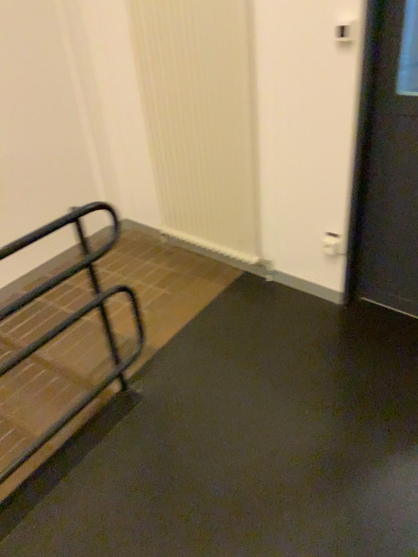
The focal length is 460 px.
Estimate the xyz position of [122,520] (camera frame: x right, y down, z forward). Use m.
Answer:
(-0.29, 0.84, 1.56)

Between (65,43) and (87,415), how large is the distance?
2.13 meters

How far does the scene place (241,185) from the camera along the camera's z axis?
2.43 metres

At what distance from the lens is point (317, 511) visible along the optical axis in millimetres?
1520

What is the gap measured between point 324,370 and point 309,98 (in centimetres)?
120

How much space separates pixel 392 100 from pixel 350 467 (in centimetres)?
145

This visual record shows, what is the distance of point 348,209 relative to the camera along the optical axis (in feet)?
7.00

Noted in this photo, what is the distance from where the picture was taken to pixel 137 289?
272cm

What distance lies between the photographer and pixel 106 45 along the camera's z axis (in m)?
2.70

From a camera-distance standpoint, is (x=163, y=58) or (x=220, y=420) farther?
(x=163, y=58)

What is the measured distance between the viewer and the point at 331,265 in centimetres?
238

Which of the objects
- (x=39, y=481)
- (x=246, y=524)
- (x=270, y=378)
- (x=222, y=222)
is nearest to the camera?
(x=246, y=524)

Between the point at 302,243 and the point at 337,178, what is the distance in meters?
0.44

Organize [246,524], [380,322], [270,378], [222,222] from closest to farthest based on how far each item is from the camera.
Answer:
[246,524], [270,378], [380,322], [222,222]

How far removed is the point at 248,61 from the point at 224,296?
3.99 feet

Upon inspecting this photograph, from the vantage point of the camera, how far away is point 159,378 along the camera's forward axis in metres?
2.12

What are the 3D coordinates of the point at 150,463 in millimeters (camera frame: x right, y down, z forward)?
(-218, 720, 1734)

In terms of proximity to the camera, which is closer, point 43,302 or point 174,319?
point 174,319

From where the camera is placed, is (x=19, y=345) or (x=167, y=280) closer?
(x=19, y=345)

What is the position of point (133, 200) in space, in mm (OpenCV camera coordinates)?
(-538, -517, 3295)

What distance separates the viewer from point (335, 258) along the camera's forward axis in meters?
2.33

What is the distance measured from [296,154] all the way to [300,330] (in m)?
0.86

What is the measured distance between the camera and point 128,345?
2.31 metres
